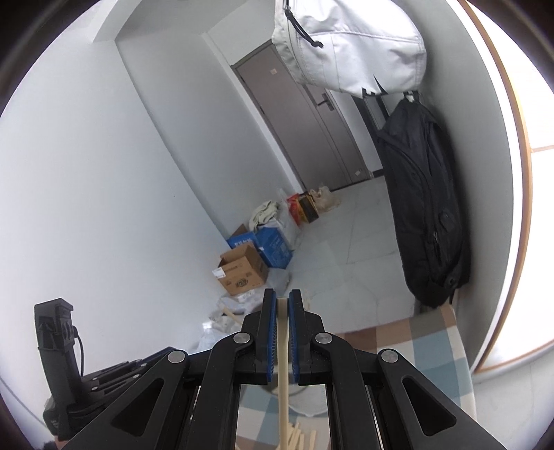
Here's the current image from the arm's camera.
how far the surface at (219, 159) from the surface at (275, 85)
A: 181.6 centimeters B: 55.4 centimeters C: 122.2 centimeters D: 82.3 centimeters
C

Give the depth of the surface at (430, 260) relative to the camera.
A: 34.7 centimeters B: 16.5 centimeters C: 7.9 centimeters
A

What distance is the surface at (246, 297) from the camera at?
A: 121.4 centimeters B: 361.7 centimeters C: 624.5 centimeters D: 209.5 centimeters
A

